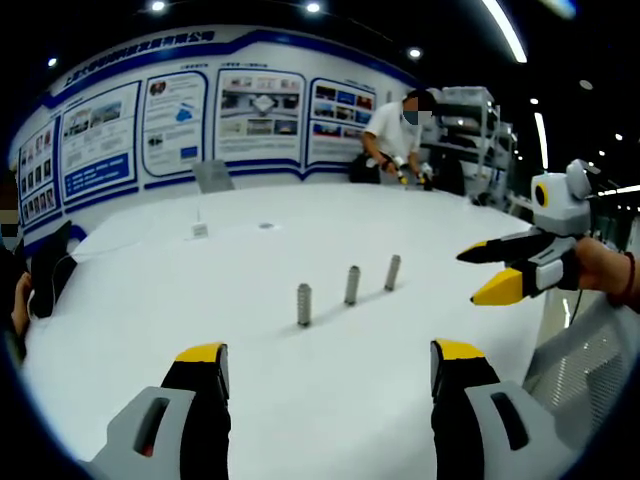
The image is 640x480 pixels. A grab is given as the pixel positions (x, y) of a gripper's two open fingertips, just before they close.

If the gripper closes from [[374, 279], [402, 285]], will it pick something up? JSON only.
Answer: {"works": false, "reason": "misses"}

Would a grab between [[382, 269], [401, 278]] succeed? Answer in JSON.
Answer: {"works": true}

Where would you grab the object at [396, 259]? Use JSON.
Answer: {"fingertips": [[380, 270], [405, 276]]}

